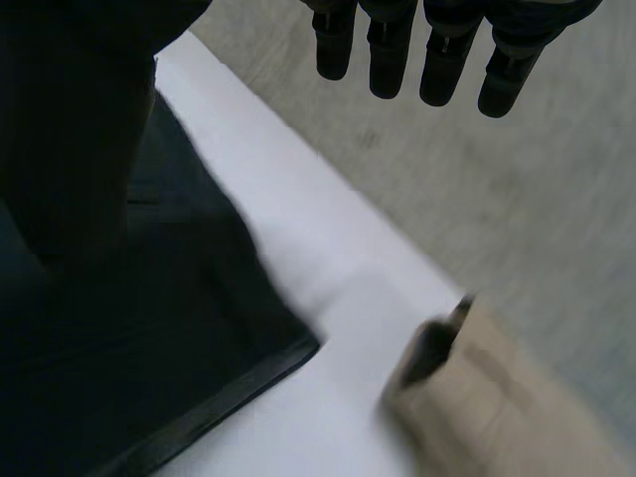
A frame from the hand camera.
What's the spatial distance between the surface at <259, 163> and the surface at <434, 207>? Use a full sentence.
The vector from the surface at <259, 163> to the surface at <434, 207> has a length of 288 mm.
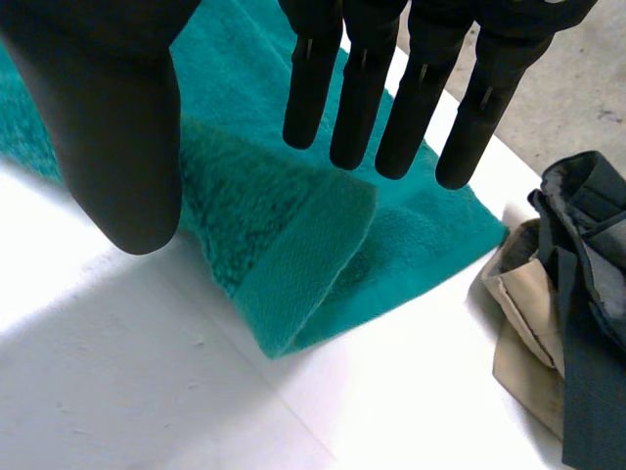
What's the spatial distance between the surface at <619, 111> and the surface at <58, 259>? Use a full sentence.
The vector from the surface at <619, 111> to the surface at <58, 259> has a length of 613 mm.
